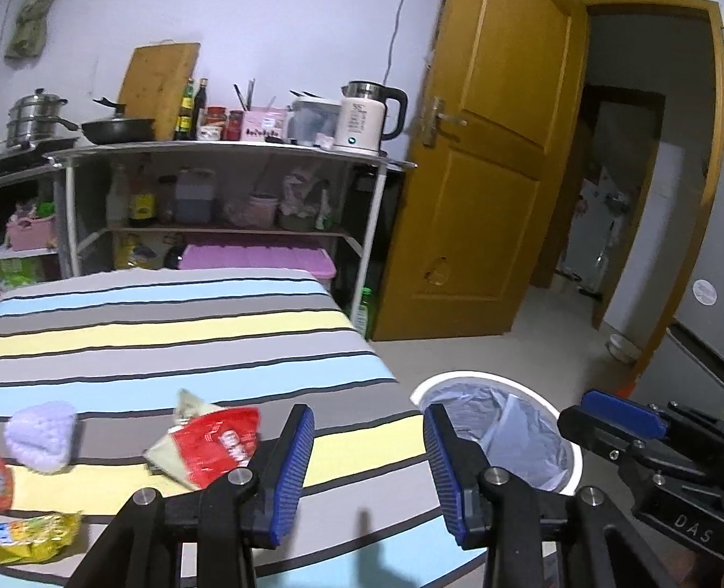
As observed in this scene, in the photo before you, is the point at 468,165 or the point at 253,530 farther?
the point at 468,165

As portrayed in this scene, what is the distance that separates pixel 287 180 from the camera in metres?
1.100

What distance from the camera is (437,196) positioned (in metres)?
1.169

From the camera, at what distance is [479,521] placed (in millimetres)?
60

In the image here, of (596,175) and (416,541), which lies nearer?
(416,541)

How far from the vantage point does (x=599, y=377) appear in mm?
1466

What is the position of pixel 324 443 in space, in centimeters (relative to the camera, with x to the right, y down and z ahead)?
(-3.2, 12.2, 25.2)

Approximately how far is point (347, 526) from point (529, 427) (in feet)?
1.163

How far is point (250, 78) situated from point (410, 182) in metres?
0.787

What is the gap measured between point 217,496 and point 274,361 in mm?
280

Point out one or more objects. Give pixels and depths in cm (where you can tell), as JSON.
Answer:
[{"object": "yellow wrapper", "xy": [19, 537]}, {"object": "striped table", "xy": [159, 337], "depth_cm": 32.8}, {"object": "red snack bag", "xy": [213, 445], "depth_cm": 20.2}]

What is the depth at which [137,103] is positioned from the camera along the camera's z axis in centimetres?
91.0

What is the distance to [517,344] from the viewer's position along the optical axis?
5.280ft

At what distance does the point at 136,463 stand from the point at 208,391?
0.103 meters

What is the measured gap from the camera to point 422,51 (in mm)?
1221

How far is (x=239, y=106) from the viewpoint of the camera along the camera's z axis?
111.9 cm

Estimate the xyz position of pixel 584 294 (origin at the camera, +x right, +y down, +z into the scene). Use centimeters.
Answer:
(233.8, -4.5, 293.6)

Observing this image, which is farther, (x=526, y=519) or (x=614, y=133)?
(x=614, y=133)
